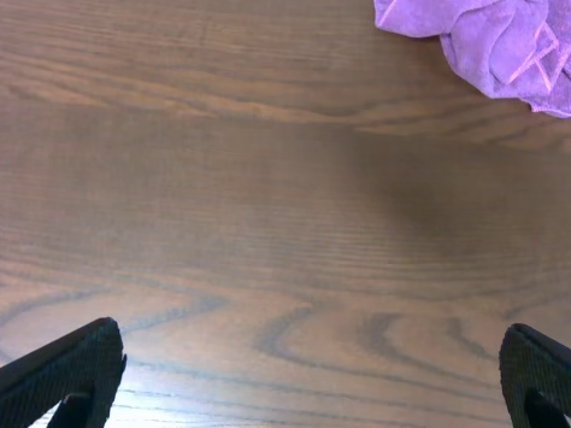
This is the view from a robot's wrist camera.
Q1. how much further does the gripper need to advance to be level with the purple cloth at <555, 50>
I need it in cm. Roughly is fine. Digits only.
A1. 36

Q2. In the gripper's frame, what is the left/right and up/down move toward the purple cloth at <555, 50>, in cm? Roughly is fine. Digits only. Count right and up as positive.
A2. (+25, +5)

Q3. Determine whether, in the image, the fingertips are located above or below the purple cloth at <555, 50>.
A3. below

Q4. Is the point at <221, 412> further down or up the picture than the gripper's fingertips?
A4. down

